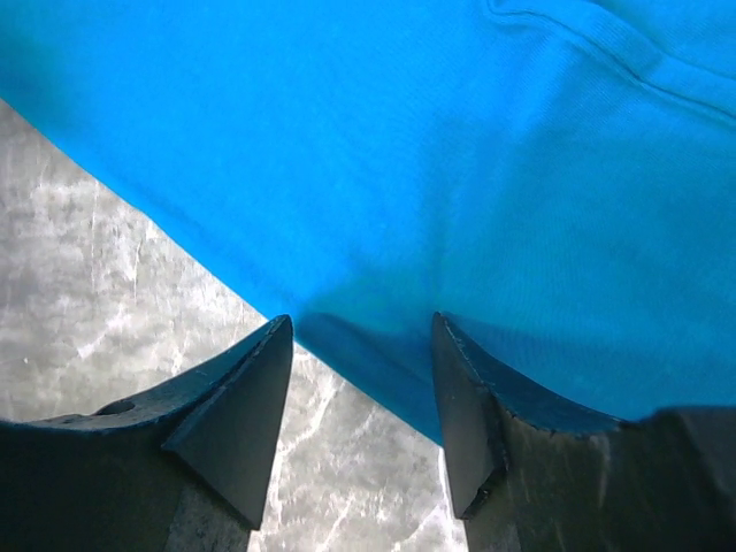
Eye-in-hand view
Seen from the camera, the spot at pixel 665,198 lies at a depth of 12 cm.
Seen from the camera, the spot at pixel 432,421 lies at a depth of 16 cm.
Seen from the camera, the spot at pixel 569,202 lies at a depth of 13 cm.
Seen from the camera, the spot at pixel 630,366 lies at a depth of 13 cm.
Seen from the camera, the spot at pixel 385,220 lies at a depth of 14 cm.
Seen from the camera, the spot at pixel 237,179 lies at a depth of 16 cm.
